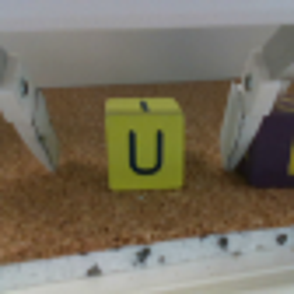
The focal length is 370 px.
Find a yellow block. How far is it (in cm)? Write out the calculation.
Position in the image: (145, 134)
Opposite edges: (110, 143), (183, 143)
Size in pixels = 183 - 110 = 73 px
True size ~ 3.1 cm
Distance from the camera = focal length * true size / size in pixels = 370 * 3.1 / 73 = 15.7 cm
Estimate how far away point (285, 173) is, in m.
0.163
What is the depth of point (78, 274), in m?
0.129
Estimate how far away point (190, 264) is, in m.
0.136
